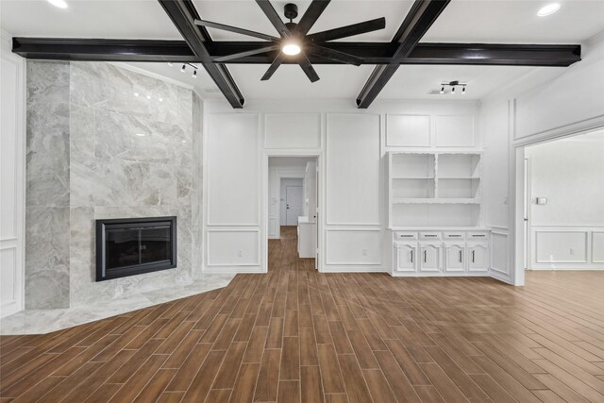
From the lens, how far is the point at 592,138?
528cm

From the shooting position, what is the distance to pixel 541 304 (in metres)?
3.51

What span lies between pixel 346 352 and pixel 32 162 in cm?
412

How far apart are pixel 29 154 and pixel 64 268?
56.2 inches

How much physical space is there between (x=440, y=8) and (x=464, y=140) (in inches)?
130

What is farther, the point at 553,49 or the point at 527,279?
the point at 527,279

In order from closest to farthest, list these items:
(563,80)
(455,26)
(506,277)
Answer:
(455,26), (563,80), (506,277)

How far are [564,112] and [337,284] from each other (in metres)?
3.80

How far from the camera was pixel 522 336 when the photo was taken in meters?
2.67

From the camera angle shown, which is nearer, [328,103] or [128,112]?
[128,112]

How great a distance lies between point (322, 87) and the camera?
175 inches

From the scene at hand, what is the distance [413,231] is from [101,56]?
507cm

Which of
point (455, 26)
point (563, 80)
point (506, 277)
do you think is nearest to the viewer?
point (455, 26)

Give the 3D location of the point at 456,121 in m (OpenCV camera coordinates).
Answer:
(2.86, -1.49, 5.12)

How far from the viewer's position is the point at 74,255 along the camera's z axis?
3.39 meters

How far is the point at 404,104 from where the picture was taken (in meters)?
5.10

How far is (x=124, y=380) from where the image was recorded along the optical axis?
2023mm

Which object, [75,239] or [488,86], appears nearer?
[75,239]

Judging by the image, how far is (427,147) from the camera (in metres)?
5.12

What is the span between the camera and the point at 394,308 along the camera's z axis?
3361 millimetres

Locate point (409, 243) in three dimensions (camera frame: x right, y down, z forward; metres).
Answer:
(1.86, 0.72, 4.79)

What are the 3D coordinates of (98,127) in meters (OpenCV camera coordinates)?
(-2.63, -0.95, 3.57)

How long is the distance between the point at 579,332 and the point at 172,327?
13.5 ft
